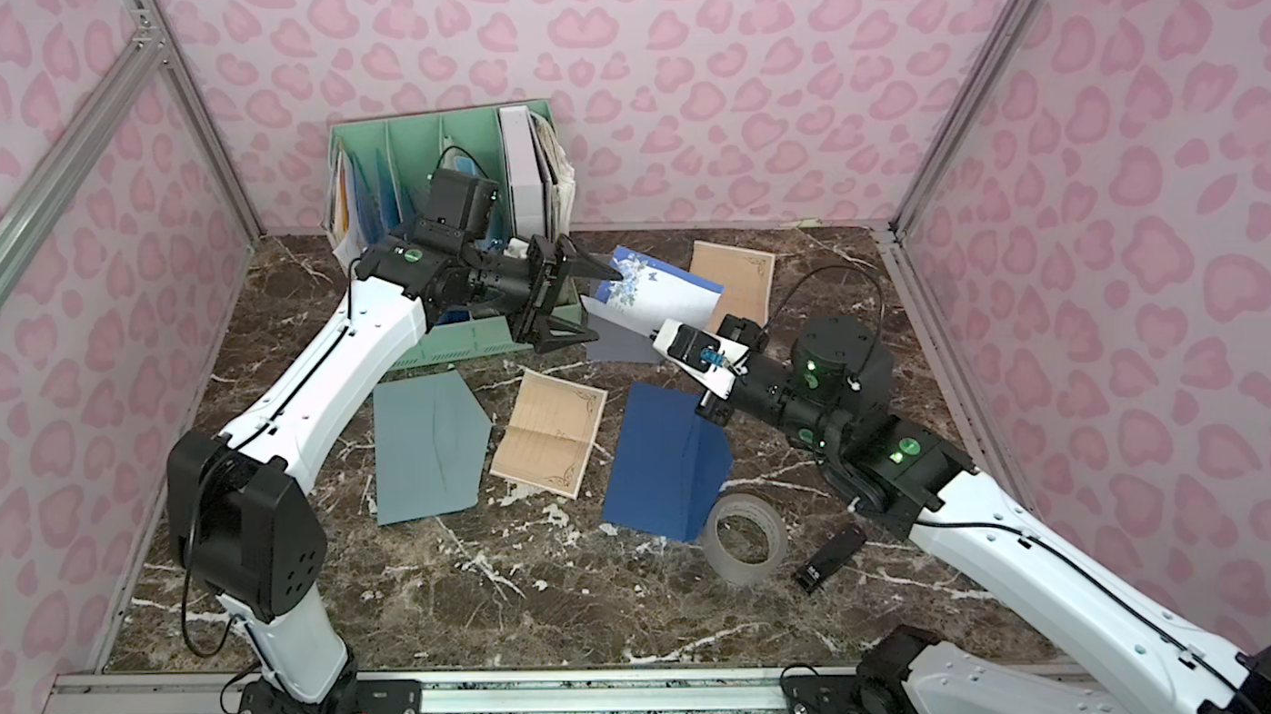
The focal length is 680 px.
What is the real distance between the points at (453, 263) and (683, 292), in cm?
27.2
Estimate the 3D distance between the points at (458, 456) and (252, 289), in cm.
48.9
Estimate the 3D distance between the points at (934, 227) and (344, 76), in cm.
103.0
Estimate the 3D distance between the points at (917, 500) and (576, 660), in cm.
46.4
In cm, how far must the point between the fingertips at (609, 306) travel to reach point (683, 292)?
8.2
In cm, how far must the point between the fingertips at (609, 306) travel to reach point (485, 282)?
14.6
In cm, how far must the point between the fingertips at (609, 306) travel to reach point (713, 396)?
16.4
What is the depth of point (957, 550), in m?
0.496
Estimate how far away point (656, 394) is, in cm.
101.8
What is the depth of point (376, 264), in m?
0.588
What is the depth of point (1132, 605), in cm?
43.7
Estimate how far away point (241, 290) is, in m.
1.164
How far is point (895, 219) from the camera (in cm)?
125.8
